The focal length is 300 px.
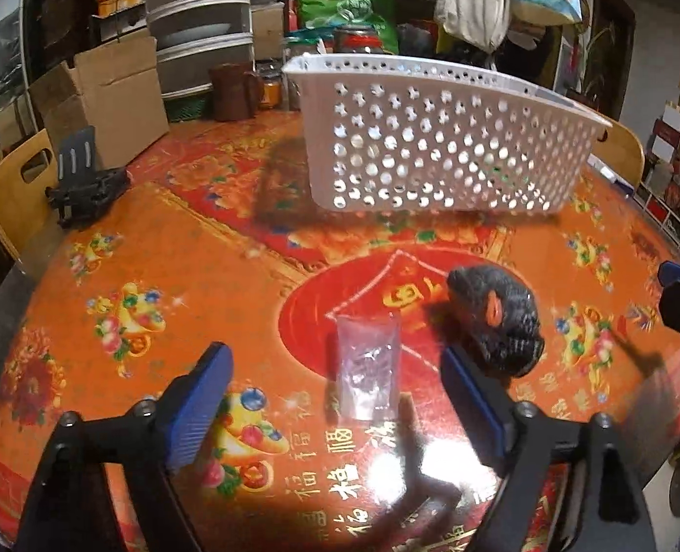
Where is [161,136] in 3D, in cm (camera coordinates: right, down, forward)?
(-33.3, -25.7, 44.4)

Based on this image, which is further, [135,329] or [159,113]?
[159,113]

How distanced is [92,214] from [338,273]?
0.290 metres

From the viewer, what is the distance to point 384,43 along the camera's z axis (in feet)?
2.938

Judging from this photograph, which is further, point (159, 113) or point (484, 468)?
point (159, 113)

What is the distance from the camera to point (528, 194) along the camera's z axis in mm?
232

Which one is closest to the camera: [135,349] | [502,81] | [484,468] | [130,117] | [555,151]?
[484,468]

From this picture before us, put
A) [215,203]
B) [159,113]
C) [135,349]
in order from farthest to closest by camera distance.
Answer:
[159,113] > [215,203] > [135,349]

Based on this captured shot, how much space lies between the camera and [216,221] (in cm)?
25.2

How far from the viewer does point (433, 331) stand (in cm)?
17.4

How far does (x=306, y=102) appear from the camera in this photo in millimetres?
172

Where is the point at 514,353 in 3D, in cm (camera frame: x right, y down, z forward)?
(8.5, 3.8, 12.6)

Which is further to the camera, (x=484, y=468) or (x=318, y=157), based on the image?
(x=318, y=157)

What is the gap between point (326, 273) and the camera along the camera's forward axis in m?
0.208

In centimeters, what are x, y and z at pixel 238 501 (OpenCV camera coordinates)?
(-4.6, 10.5, 10.4)

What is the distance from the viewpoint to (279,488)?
111 mm

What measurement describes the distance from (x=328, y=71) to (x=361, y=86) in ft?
0.077

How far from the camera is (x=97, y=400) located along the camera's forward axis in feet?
0.418

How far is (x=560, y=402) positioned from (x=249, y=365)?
187 millimetres

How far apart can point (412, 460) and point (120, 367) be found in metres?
0.177

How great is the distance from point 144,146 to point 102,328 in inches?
15.06

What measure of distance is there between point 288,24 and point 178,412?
1.182 m

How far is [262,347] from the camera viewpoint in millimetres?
166
